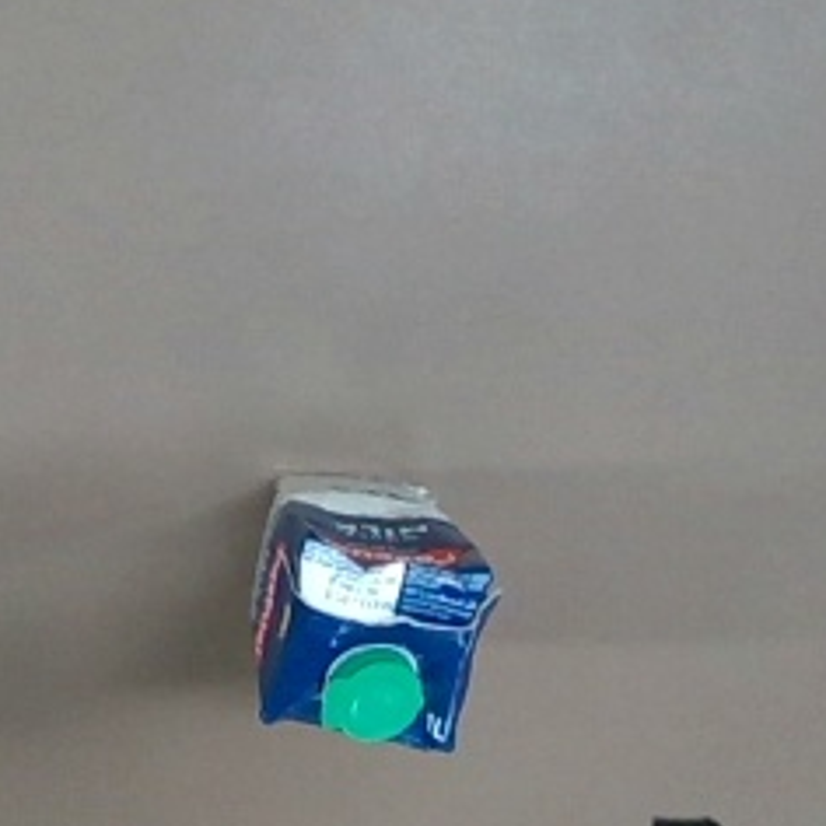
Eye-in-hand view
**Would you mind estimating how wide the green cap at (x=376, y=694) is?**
3.2cm.

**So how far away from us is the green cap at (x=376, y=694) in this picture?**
44.6cm.

